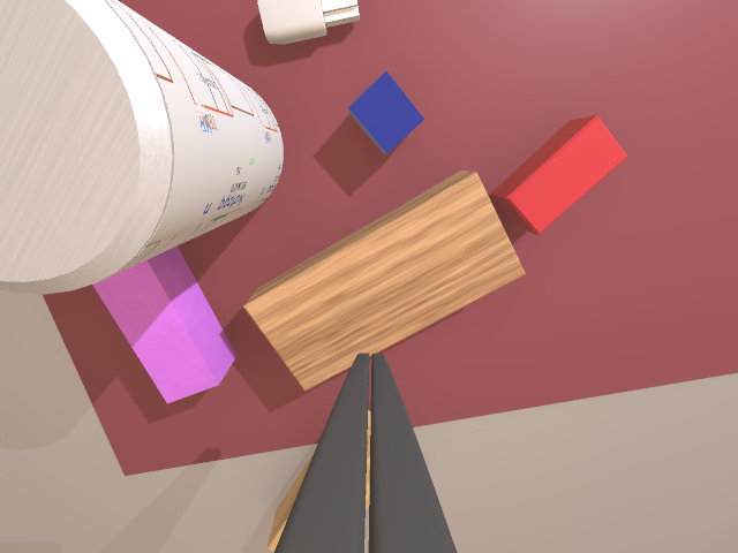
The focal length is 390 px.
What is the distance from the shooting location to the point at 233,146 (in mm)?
112

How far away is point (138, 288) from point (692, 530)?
37.7 centimetres

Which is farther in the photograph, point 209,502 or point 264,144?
point 209,502

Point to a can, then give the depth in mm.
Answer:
[117,144], 72 mm

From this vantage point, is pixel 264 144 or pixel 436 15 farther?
pixel 436 15

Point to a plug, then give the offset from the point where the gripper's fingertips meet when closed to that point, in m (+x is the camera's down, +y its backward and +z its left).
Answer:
[303, 17], offset (-0.132, -0.049, 0.028)

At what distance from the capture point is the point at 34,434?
23.4 cm

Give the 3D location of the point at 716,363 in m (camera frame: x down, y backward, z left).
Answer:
(0.051, -0.227, -0.203)

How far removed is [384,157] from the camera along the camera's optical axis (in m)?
0.190

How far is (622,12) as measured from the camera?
174mm

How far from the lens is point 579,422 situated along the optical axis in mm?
238

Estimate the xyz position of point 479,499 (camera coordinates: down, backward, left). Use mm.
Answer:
(146, -254, -72)

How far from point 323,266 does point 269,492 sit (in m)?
0.167

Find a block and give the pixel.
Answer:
(385, 113)

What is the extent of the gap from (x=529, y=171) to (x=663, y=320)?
12.5 centimetres

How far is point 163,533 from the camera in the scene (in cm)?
25.8

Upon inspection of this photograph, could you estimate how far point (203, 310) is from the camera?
0.665 ft

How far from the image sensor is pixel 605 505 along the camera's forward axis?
0.258 m

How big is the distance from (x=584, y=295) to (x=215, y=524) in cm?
27.1

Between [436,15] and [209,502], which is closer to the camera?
[436,15]
